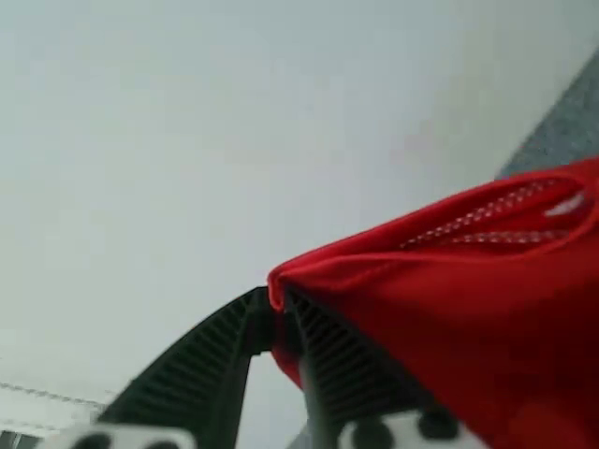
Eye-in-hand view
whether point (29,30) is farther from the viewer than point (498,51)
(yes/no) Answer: No
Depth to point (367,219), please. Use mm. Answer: 513 millimetres
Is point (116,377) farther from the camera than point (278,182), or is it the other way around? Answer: Point (116,377)
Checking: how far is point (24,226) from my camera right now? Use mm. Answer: 443 millimetres
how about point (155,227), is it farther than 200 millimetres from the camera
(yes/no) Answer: Yes
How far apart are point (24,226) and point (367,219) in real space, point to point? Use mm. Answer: 377 millimetres
